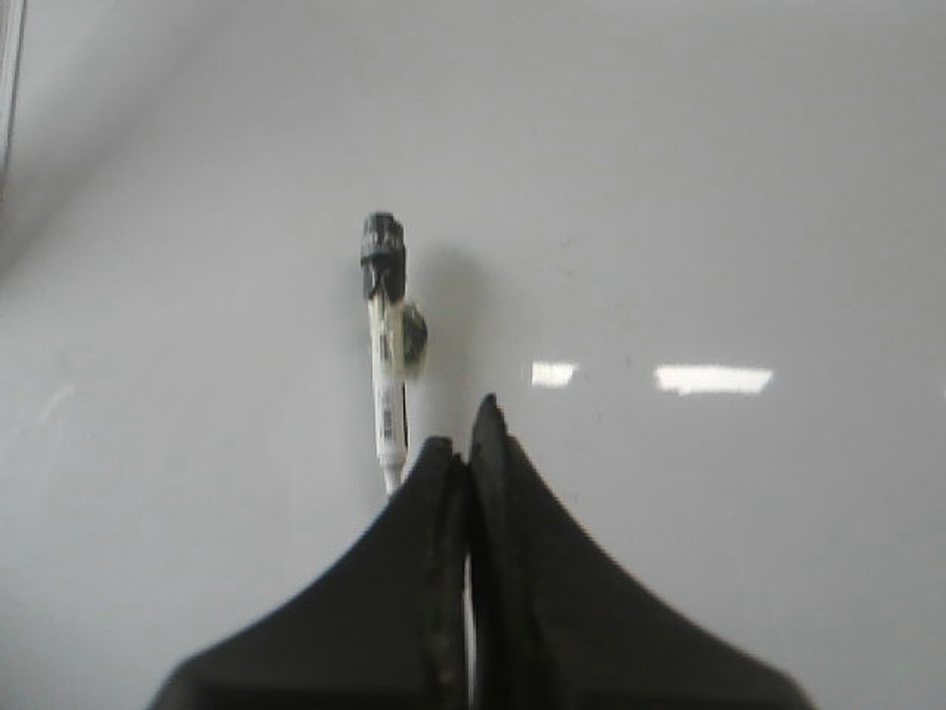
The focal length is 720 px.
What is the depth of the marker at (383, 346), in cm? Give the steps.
Real span ≈ 12.5 cm
Edges: (383, 213), (385, 481)
Span in the image = √((385 - 383)² + (481 - 213)²) = 268 px
Depth = focal length · real span / span in the image = 720 · 12.5 / 268 = 33.6 cm
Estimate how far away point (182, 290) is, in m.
0.366
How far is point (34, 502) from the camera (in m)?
0.351
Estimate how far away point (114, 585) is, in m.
0.345
